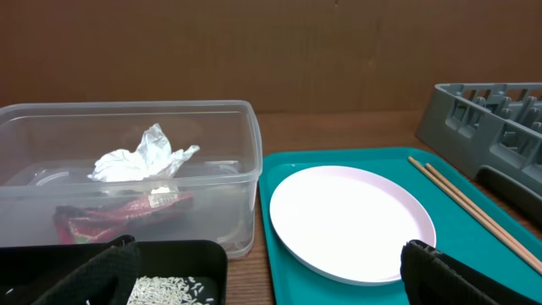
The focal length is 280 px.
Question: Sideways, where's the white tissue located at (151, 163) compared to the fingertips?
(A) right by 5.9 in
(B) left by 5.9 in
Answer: B

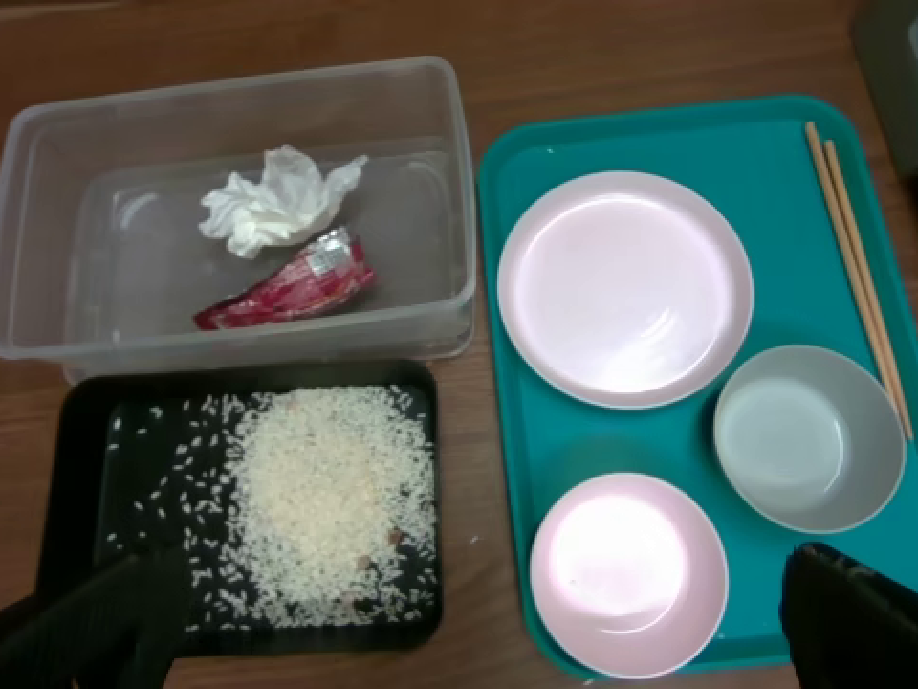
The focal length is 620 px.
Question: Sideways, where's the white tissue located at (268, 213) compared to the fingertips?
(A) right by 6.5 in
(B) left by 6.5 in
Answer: B

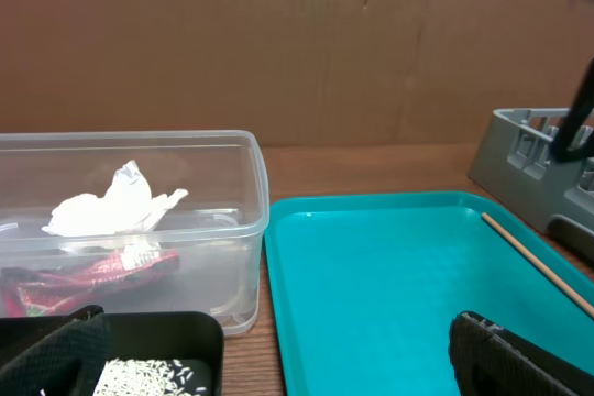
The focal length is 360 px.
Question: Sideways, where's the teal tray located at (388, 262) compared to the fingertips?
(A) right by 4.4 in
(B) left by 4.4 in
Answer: A

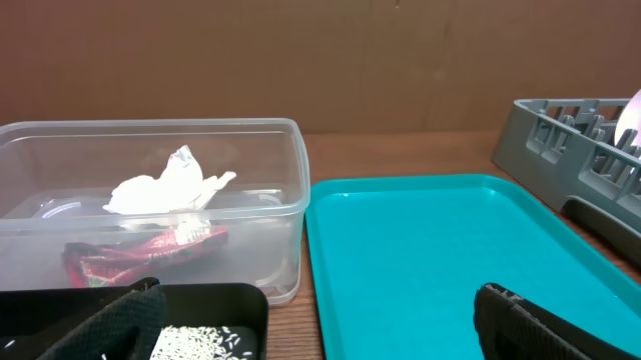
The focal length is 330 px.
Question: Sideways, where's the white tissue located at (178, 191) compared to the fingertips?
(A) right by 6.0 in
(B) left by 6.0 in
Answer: B

